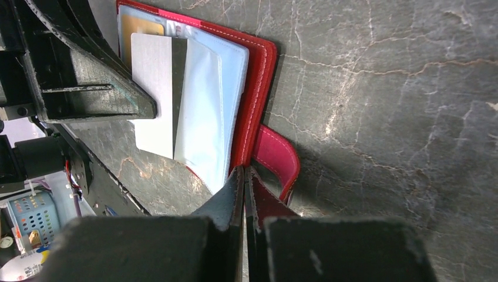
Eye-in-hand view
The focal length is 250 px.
[request] Scanning the image from left to right, is the red strap at pixel (273, 152) passed before the gold card at pixel (134, 24)?
[a] no [b] yes
[reply] [a]
[request] Which of the gold card at pixel (134, 24) or the red strap at pixel (273, 152) has the larger y coordinate if y increases downward in the image?
[a] the gold card [b] the red strap
[reply] [b]
[request] Suppose the red strap at pixel (273, 152) is dragged straight away from the gold card at pixel (134, 24). Which way does it move in the camera's view, left or right?
[a] left [b] right
[reply] [b]
